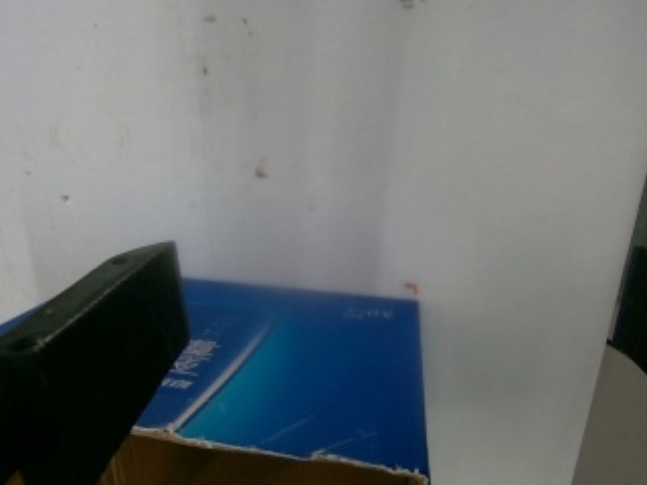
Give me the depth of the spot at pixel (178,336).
3.7 inches
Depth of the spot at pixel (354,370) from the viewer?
9.0 inches
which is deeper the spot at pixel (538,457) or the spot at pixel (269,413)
the spot at pixel (538,457)
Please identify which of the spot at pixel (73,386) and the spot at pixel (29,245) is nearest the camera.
the spot at pixel (73,386)
